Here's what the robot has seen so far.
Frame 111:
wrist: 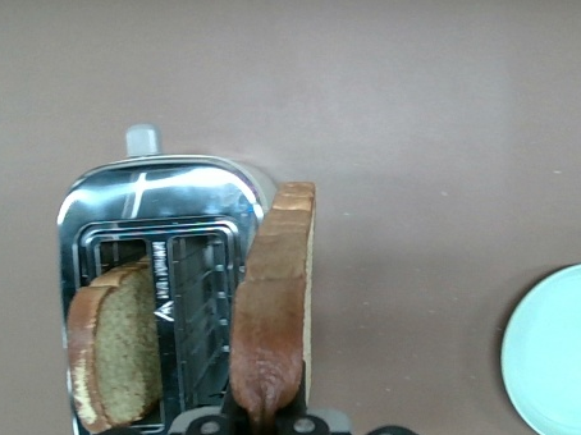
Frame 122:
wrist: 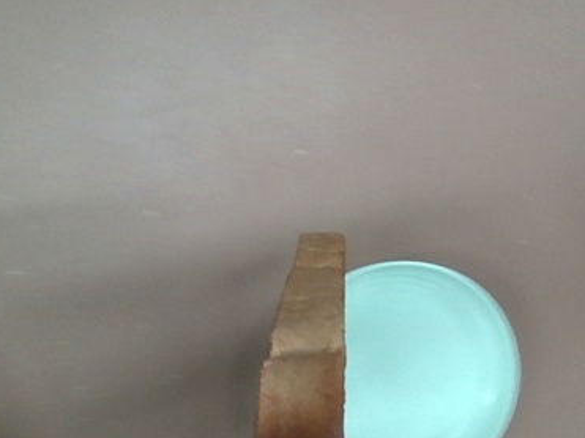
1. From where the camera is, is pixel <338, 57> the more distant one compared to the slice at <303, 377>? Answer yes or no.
Yes.
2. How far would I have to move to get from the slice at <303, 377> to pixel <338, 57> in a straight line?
~14 inches.
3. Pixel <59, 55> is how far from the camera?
~18 inches.
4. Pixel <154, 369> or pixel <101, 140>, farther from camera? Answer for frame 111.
Pixel <101, 140>.
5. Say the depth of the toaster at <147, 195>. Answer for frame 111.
~14 inches.
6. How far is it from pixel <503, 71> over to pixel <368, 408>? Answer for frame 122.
~11 inches.
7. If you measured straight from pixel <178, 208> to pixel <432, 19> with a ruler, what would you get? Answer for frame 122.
~9 inches.
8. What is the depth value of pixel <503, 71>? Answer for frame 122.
~19 inches.
